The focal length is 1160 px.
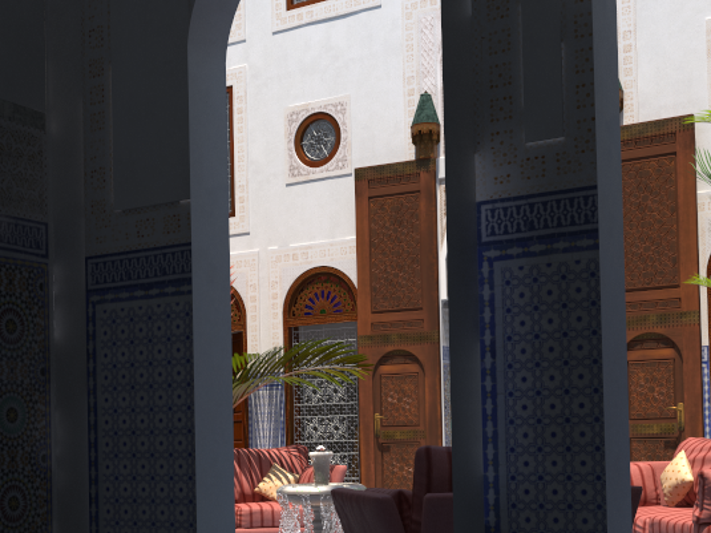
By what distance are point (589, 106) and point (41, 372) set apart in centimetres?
157

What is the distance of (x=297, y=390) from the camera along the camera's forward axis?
323 inches

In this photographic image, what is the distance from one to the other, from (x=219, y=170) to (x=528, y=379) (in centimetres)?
92

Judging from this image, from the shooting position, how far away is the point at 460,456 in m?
2.34

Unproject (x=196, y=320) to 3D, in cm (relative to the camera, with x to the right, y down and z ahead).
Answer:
(-37, 13, 268)

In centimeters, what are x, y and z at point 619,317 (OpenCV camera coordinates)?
(51, 10, 228)

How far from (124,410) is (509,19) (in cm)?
133

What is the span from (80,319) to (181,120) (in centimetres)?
60

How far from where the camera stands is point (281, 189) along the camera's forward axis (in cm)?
844

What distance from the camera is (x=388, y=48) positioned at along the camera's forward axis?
8.12m

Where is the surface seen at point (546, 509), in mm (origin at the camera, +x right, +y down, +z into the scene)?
(389, 494, 2345)

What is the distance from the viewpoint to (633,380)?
6924mm

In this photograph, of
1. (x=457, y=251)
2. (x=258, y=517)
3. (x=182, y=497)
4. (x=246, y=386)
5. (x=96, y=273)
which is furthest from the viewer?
(x=246, y=386)

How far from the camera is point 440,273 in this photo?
771cm

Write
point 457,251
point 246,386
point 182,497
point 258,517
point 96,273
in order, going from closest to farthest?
point 457,251, point 182,497, point 96,273, point 258,517, point 246,386

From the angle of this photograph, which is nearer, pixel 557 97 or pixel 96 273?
pixel 557 97

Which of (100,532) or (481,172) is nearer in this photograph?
(481,172)

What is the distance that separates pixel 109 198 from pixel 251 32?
5.89 metres

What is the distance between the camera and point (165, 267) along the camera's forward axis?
9.59ft

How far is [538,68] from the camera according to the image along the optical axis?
247cm

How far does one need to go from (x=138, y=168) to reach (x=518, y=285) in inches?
42.9

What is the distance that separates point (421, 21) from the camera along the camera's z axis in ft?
26.3

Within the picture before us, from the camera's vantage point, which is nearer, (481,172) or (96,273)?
(481,172)
